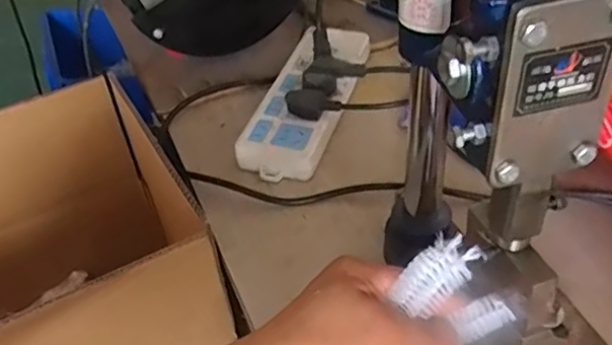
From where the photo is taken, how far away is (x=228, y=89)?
695 millimetres

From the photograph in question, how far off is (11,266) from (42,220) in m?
0.07

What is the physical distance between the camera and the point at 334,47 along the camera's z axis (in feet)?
2.27

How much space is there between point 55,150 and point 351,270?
0.52 m

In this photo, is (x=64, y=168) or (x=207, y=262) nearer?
(x=207, y=262)

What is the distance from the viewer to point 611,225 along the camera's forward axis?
0.48 meters

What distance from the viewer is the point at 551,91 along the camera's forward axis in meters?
0.24

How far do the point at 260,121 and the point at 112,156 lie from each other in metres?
0.26

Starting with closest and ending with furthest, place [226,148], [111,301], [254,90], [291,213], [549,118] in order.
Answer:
[549,118], [111,301], [291,213], [226,148], [254,90]

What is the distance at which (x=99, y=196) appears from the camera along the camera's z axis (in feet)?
2.57

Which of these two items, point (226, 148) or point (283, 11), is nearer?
point (226, 148)

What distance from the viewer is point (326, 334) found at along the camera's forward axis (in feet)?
0.94

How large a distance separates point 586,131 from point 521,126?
36 mm

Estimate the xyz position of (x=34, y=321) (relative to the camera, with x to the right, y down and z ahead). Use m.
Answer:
(-0.200, 0.110, 0.440)

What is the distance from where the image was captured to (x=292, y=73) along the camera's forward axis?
2.155 feet

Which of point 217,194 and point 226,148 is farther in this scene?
point 226,148

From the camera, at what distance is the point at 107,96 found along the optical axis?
0.71 m

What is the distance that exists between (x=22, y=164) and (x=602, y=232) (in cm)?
62.2

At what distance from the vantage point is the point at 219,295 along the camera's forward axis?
50.2 centimetres

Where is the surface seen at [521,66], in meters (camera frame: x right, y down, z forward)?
(0.083, -0.041, 0.231)

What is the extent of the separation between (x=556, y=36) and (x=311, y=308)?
16.7 centimetres

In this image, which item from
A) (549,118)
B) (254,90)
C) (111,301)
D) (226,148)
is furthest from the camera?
(254,90)

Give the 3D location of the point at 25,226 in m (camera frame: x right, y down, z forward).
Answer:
(-0.357, 0.069, 0.757)
